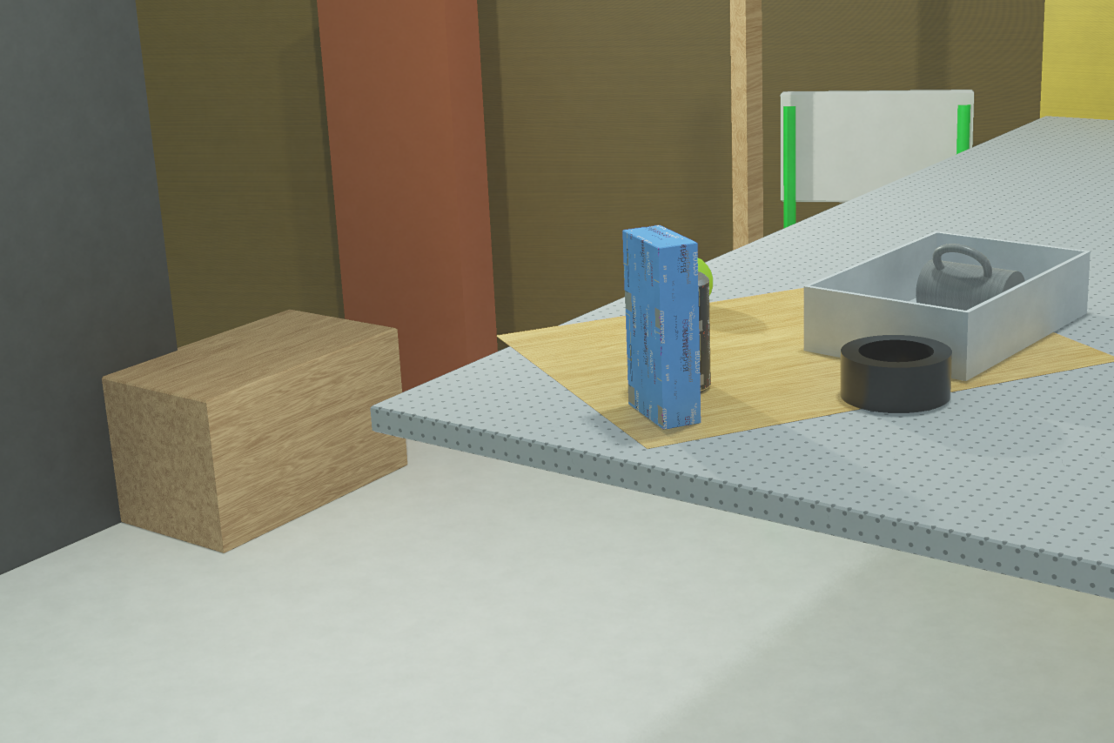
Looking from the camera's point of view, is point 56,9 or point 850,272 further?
point 56,9

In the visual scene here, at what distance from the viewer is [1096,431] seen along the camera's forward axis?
5.244 feet

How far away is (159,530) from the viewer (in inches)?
144.35

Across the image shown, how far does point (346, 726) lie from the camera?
284.4cm

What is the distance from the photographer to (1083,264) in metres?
1.939

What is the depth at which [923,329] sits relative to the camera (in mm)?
1772

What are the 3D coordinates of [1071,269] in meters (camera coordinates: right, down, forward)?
(0.589, -0.117, 1.914)

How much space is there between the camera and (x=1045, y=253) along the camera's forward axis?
197.9cm

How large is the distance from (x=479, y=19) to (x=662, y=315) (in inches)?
116.43

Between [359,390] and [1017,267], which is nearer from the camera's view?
[1017,267]

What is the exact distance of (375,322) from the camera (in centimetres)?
433.6

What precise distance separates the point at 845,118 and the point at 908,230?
138.1 cm

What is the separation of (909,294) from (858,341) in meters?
0.321

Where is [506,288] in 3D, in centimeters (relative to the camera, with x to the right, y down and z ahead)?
(-13.9, -23.1, 464.8)

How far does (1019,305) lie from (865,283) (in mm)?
195

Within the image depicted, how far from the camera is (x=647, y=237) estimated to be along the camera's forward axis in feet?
5.377

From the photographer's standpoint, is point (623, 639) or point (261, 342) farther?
point (261, 342)

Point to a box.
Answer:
[662, 325]
